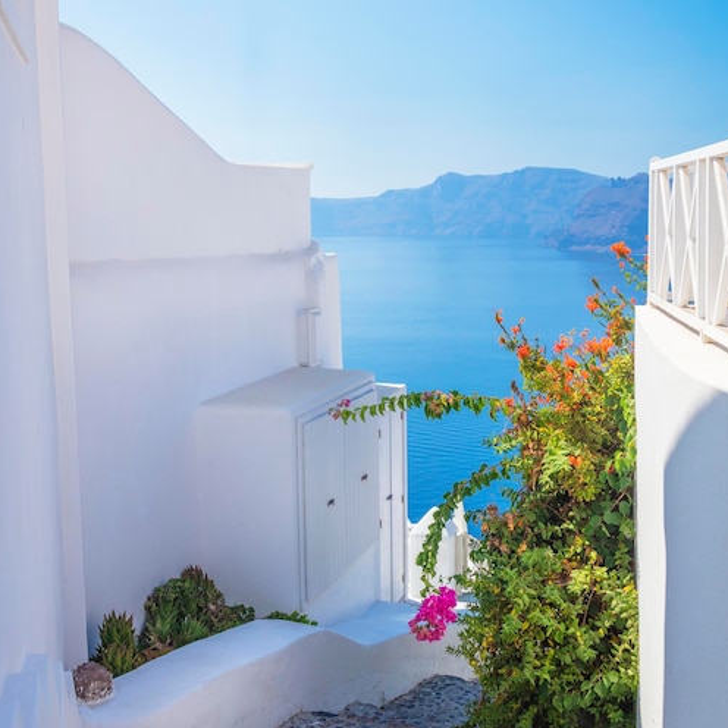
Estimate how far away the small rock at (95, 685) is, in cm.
606.6
